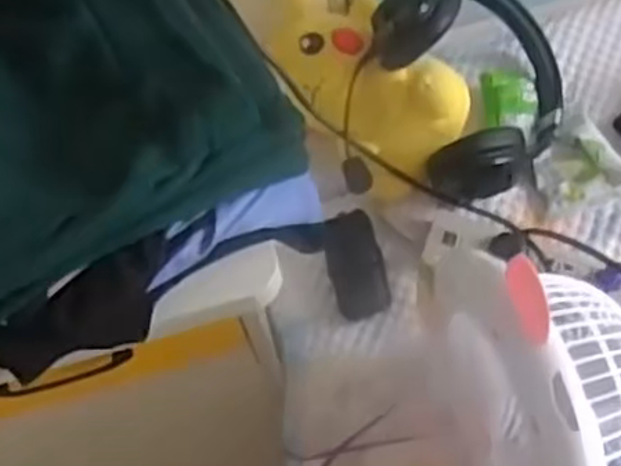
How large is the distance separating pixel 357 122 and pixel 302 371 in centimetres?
24.9

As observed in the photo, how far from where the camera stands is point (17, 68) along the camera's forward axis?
70.7cm

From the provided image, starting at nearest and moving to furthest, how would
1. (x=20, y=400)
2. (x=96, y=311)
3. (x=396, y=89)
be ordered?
(x=96, y=311) < (x=20, y=400) < (x=396, y=89)

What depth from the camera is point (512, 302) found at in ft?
1.947

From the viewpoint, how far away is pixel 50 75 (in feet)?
2.319

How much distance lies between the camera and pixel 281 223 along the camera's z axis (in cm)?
70.8

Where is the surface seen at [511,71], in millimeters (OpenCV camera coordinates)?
(229, -184, 1038)

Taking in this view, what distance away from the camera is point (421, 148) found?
0.909 meters

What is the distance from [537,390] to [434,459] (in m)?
0.231

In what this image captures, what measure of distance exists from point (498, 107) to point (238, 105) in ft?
1.340

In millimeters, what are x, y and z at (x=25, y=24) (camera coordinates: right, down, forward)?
(-214, -157, 714)

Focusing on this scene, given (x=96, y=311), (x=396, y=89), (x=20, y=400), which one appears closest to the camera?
(x=96, y=311)

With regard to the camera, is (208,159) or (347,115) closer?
(208,159)

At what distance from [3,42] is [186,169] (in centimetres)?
17.5

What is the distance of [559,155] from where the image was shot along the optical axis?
95.2 centimetres

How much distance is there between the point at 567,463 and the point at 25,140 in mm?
448

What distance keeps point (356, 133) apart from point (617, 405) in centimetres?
39.6

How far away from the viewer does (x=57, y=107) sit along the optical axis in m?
0.705

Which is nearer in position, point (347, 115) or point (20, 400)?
point (20, 400)

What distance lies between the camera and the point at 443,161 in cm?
92.5

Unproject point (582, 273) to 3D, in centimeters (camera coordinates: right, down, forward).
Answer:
(27.1, 4.0, 89.5)

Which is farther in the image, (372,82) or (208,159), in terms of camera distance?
(372,82)

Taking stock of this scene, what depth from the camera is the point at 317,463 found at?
2.891 ft
